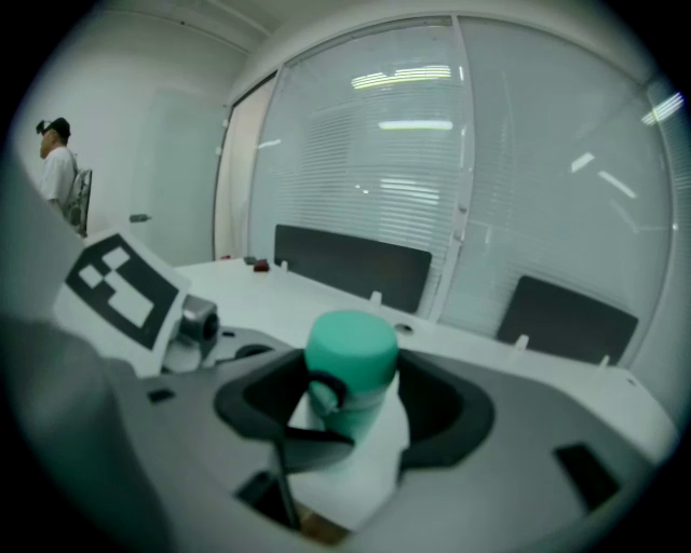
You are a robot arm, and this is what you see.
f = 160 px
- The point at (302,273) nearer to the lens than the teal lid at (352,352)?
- no
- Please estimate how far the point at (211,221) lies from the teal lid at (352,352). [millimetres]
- Close to 2237 millimetres.
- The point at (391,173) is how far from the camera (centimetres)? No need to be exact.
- Approximately 56 centimetres.
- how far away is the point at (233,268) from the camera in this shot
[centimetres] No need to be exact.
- Roughly 80 centimetres.
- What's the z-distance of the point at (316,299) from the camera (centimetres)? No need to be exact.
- I'd say 62 centimetres.
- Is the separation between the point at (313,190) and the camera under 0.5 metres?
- no
